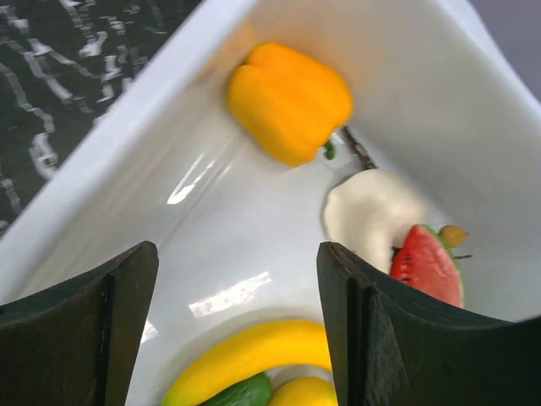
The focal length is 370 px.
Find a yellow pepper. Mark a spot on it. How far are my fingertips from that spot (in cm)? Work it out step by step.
Where the fingertips would meet: at (236, 249), depth ~ 14.9 cm
Yellow pepper: at (289, 101), depth ~ 24.3 cm
Ahead = object depth - fingertip depth = 24.3 - 14.9 = 9.4 cm
Right of the fingertips ~ 3.0 cm
Down from the fingertips ~ -8.7 cm
Total distance = sqrt(ahead**2 + right**2 + down**2) = sqrt(9.4**2 + 3.0**2 + (-8.7)**2) = 13.2 cm
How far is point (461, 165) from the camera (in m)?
0.273
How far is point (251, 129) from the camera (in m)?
0.272
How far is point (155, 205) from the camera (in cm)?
27.6
